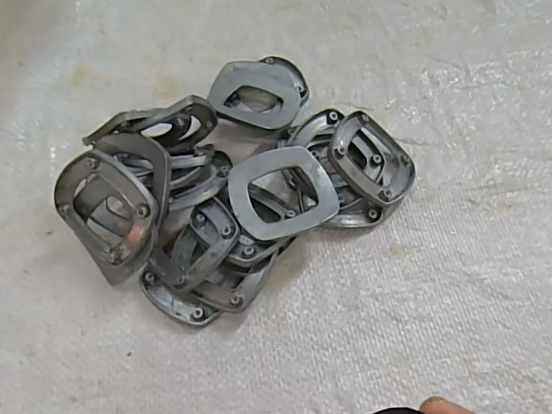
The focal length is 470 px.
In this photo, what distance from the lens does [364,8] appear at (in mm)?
407

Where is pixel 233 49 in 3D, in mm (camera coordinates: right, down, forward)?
(-35, -130, 390)

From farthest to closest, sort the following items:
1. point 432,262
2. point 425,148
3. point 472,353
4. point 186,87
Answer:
point 186,87
point 425,148
point 432,262
point 472,353

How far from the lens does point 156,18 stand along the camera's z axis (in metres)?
0.410

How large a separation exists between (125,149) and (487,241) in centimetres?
23.1

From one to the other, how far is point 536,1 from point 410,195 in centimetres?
23.2

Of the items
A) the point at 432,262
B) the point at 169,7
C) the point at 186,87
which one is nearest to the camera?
the point at 432,262

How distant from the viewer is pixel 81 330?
27.9 centimetres

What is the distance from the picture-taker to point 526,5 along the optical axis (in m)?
0.403

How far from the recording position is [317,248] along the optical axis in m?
0.301

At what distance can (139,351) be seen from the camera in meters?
0.272

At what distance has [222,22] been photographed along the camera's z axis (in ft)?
1.334

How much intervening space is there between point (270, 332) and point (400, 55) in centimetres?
24.4

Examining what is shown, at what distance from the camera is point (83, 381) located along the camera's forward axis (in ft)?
0.867

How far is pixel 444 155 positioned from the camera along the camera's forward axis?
0.332m

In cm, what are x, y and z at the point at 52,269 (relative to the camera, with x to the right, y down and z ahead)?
(-14.2, 4.0, 30.0)

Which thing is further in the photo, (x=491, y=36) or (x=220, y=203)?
(x=491, y=36)

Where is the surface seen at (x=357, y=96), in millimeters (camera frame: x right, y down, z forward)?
(62, -84, 361)

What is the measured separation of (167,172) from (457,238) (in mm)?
184

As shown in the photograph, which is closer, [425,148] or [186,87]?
[425,148]

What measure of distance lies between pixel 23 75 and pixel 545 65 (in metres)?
0.405

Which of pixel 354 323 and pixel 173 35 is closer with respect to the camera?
pixel 354 323

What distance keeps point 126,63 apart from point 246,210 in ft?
0.623
